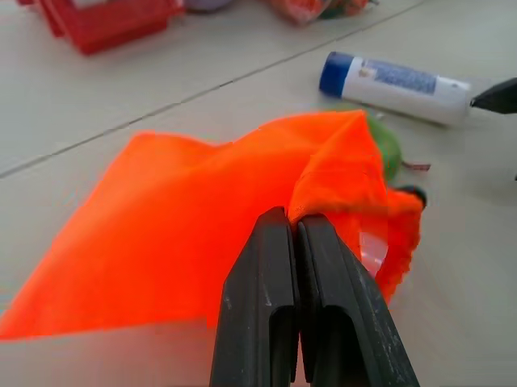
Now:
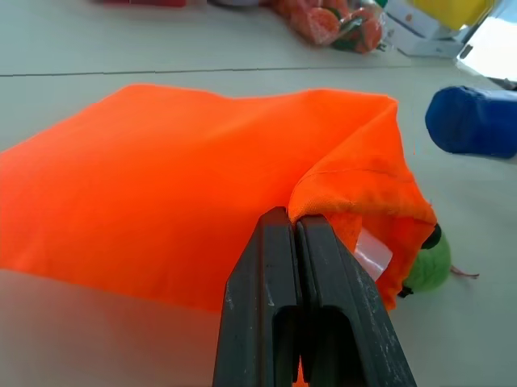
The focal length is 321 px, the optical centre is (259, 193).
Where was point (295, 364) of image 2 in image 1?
on the gripper
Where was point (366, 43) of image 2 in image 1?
[354, 2]
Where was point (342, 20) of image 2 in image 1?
out of view
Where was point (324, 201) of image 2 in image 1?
moved
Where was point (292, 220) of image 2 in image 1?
on the gripper
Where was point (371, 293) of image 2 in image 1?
on the gripper
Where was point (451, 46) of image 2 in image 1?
out of view
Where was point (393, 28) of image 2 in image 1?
out of view
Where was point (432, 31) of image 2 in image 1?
out of view
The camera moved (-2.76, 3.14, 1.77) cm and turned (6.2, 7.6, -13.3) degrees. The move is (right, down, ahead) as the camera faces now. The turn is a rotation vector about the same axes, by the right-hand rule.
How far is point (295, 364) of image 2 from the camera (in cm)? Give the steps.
Same point in image 1: it moves with the camera, so can't triangulate
Depth ≈ 6.2 cm
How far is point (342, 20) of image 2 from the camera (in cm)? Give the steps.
Same point in image 1: out of view, so can't triangulate
Depth ≈ 37.8 cm
